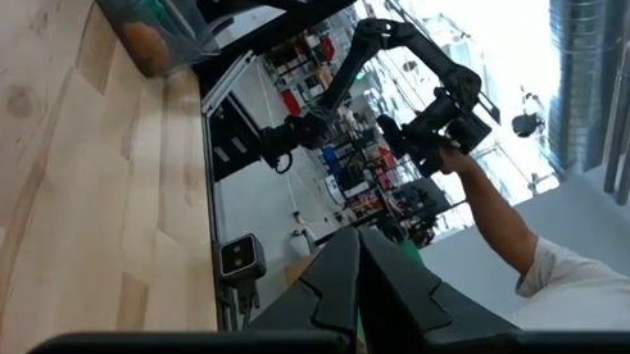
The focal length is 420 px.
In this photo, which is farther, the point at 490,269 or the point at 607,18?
the point at 490,269

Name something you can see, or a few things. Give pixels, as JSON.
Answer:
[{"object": "person", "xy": [529, 262]}]

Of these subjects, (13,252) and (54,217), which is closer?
(13,252)

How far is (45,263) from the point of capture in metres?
0.28

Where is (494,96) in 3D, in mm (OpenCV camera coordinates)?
(1803, -805, 4109)

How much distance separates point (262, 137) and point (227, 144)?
3.04 inches

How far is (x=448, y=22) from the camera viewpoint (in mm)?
4153

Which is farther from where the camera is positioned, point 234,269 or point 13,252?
point 234,269

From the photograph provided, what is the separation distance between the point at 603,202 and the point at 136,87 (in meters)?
3.60

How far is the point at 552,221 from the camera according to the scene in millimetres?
3235

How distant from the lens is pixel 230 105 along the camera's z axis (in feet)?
2.79

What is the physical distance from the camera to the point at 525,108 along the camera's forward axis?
376.3 cm

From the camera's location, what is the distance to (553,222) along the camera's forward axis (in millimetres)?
3230

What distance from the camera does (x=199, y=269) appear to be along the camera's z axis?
45.8 centimetres

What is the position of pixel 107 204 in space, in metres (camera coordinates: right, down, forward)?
(-0.180, 0.024, 0.364)

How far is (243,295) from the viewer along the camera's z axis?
468 mm

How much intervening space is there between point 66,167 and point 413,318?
1.152ft

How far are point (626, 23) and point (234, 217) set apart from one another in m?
2.96
